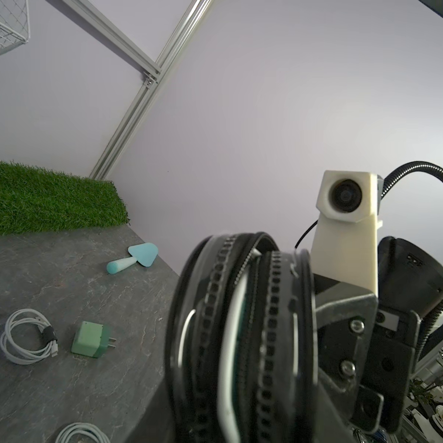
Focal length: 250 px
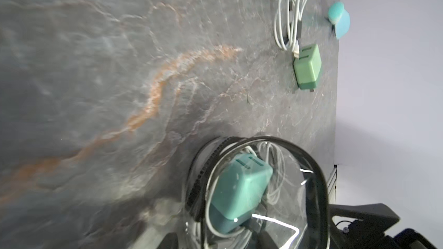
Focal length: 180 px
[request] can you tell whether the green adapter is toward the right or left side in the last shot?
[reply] right
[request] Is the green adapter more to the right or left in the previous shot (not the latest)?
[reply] left
